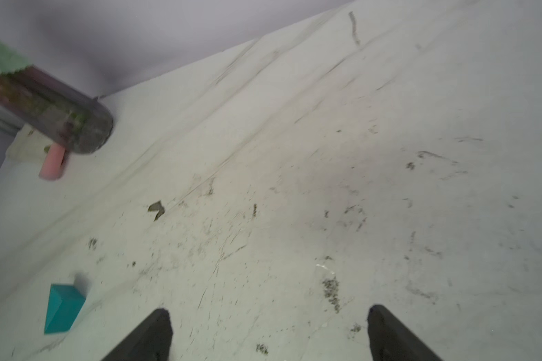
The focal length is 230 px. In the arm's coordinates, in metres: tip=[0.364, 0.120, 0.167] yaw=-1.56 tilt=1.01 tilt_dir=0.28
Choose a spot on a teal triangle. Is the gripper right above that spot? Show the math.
Teal triangle: pixel (63, 309)
Where the gripper would land: (325, 316)
Offset right in the image ≈ -0.325 m
Offset up in the image ≈ 0.011 m
Image right, in the arm's axes = (cos(yaw), sin(yaw)) = (cos(-1.56), sin(-1.56)) = (0.011, -1.000)
Image up, in the arm's axes = (-sin(yaw), cos(yaw)) = (1.000, 0.011)
Move = offset right × image right + offset up × image up = -0.325 × (0.011, -1.000) + 0.011 × (1.000, 0.011) = (0.007, 0.325) m
Goal = tip + move = (0.364, 0.120) + (0.007, 0.325) = (0.371, 0.445) m
Distance to move = √(0.007² + 0.325²) = 0.325 m
Lined up (within 0.02 m)? 0.325 ≥ 0.02, so no
